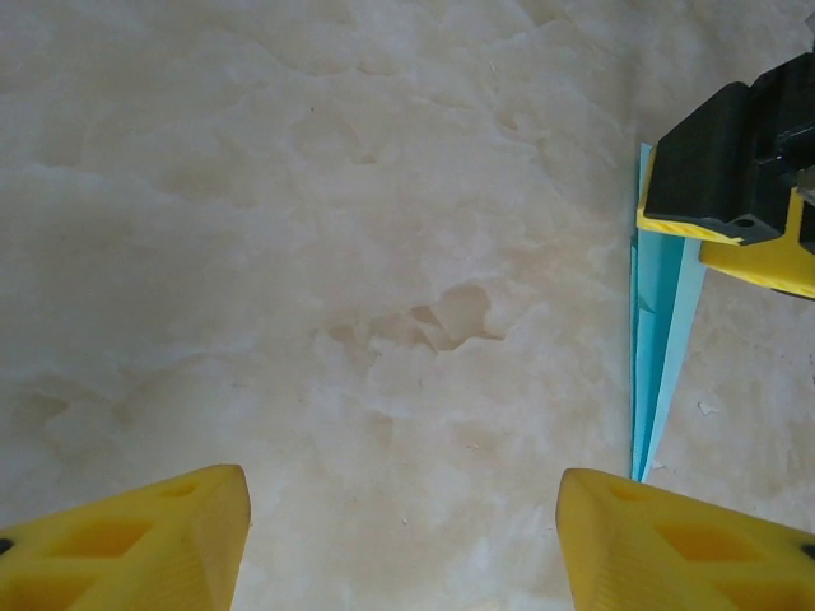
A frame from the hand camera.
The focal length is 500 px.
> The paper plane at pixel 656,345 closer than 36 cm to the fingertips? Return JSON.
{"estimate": true}
